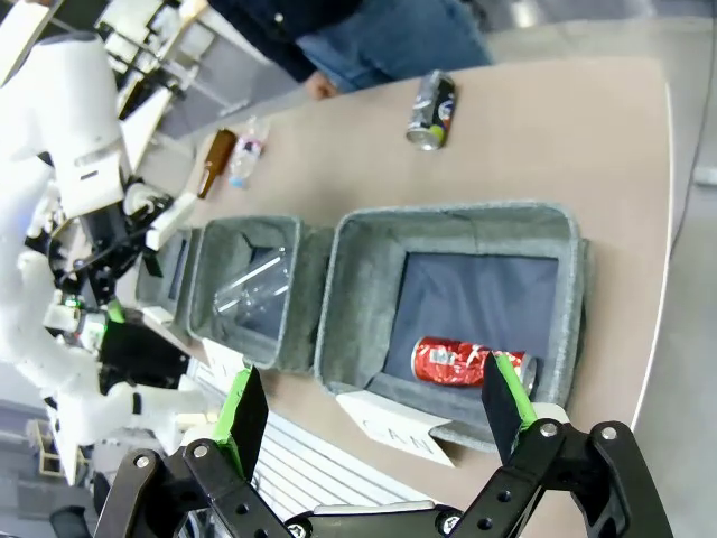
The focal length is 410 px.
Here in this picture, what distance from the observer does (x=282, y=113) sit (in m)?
0.89

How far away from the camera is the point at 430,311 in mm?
497

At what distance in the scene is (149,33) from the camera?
383.4 cm

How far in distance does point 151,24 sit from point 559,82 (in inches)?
201.94

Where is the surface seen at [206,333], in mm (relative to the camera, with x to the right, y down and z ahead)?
(-286, 104, 727)

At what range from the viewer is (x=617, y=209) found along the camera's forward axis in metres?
0.38

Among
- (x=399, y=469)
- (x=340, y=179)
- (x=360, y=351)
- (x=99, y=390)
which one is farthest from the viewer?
(x=99, y=390)

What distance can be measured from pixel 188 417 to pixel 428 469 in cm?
73.5

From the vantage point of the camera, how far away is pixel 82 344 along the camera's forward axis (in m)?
1.68

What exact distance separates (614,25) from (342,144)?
1.53 metres

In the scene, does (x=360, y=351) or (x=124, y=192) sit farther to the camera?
(x=360, y=351)

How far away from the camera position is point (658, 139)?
360 millimetres

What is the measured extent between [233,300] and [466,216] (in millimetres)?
489

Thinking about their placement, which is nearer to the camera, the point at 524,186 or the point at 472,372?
the point at 472,372

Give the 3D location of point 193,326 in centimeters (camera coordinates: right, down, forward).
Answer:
(-30.8, 9.1, 71.6)

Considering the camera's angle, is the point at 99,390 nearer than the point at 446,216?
No

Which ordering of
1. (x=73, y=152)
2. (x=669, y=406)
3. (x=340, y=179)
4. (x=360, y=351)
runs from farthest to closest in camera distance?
(x=669, y=406), (x=340, y=179), (x=360, y=351), (x=73, y=152)

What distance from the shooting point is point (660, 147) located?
1.172ft

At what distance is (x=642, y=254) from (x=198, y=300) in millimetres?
706

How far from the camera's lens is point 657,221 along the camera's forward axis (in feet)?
1.14

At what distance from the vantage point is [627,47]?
121.8cm

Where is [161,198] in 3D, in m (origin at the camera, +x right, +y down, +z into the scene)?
(-0.197, -0.079, 0.372)

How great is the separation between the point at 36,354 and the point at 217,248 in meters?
0.48
